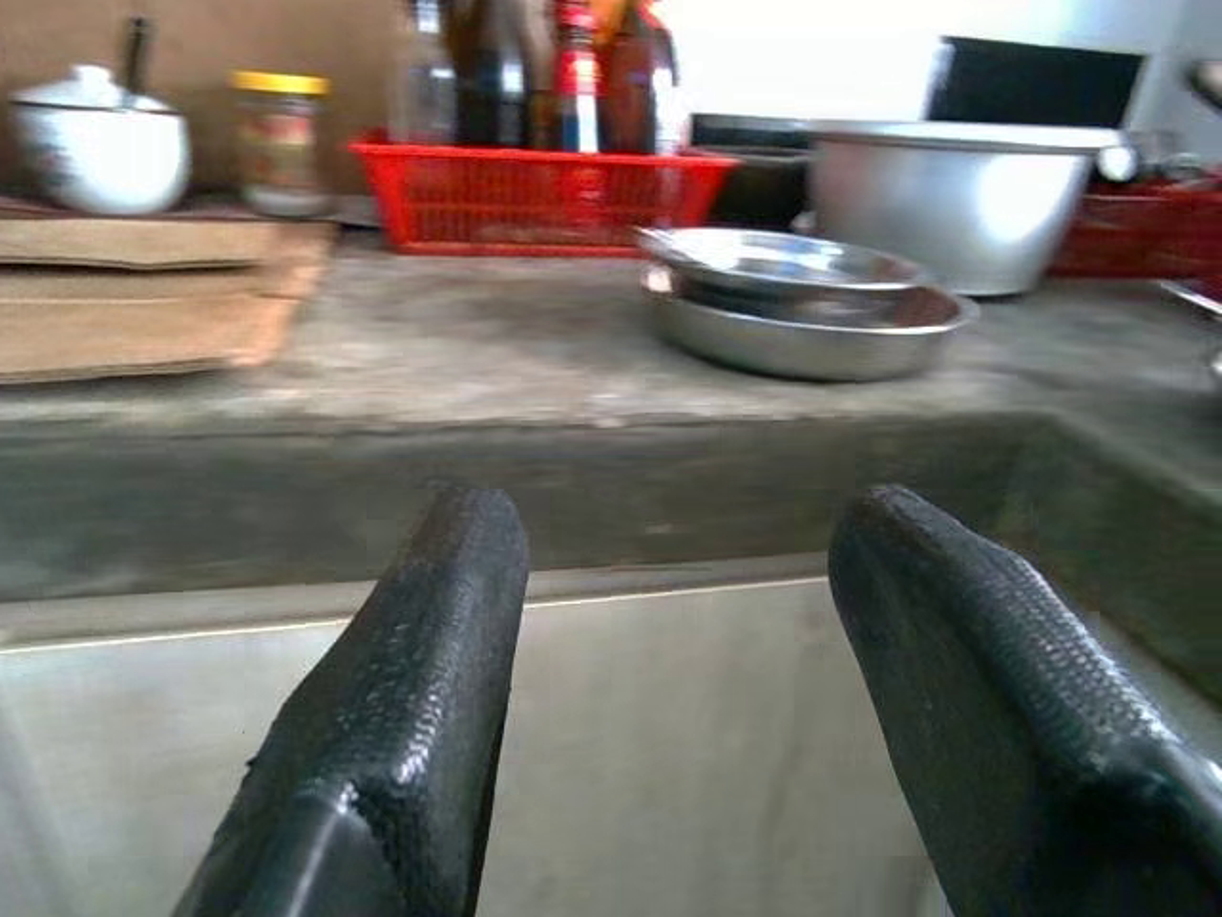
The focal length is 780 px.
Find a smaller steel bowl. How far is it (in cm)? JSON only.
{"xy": [739, 276], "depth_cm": 36.9}
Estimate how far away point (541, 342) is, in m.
0.425
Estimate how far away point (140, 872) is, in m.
0.385
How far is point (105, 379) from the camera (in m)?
0.326
